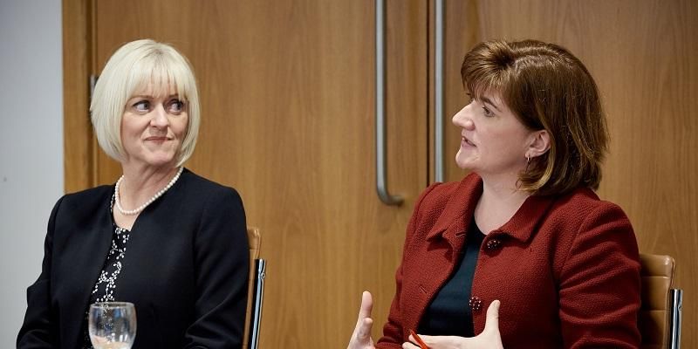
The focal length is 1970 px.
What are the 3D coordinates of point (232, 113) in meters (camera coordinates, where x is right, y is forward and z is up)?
(-0.39, 6.66, 0.21)

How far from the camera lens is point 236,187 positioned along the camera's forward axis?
670cm

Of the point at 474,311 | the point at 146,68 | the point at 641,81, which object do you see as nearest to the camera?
the point at 474,311

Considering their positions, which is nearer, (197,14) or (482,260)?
(482,260)

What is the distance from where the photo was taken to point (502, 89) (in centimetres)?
380

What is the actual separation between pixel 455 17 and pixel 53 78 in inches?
73.1

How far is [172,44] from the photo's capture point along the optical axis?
6840 mm

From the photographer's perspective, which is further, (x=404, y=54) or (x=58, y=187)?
(x=58, y=187)

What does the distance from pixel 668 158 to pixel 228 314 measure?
1599mm

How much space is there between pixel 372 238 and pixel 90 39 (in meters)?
1.43

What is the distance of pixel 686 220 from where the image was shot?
5.29 metres

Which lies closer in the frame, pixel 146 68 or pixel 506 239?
pixel 506 239

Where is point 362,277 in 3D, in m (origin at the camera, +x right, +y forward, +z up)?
(0.04, 6.35, -0.33)

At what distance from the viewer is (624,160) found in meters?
5.46

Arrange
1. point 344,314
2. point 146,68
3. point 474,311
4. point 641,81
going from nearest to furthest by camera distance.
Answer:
point 474,311 → point 146,68 → point 641,81 → point 344,314

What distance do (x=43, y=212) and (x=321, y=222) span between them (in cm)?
133

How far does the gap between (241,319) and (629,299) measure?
1.08m

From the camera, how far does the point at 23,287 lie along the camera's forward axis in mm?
7316

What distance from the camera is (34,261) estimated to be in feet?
24.0

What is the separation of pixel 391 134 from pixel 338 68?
0.31m

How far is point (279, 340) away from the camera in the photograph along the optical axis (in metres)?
6.61

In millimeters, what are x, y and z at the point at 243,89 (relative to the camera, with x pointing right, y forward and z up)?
(-354, 6613, 286)

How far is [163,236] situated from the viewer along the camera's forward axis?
4.42 meters
